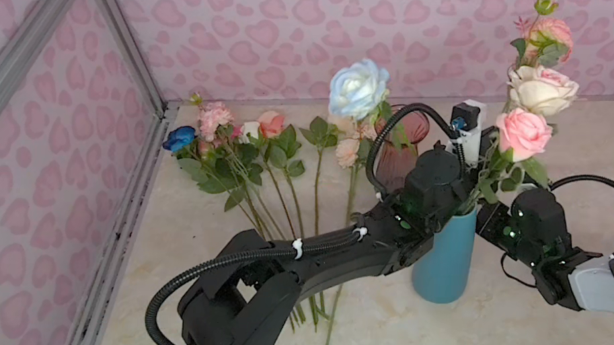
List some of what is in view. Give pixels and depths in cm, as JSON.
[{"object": "pink peony flower stem", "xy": [213, 116], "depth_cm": 104.8}, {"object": "dark blue small flower", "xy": [181, 138], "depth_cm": 107.3}]
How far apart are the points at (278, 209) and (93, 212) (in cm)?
37.1
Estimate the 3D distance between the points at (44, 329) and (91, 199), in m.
0.256
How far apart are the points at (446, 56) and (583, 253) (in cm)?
59.4
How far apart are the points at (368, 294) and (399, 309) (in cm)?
6.2
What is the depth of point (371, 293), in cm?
92.3
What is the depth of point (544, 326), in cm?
88.3
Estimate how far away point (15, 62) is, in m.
0.744
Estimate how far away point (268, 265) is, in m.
0.521
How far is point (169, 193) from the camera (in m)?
1.073
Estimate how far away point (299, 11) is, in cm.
107.6
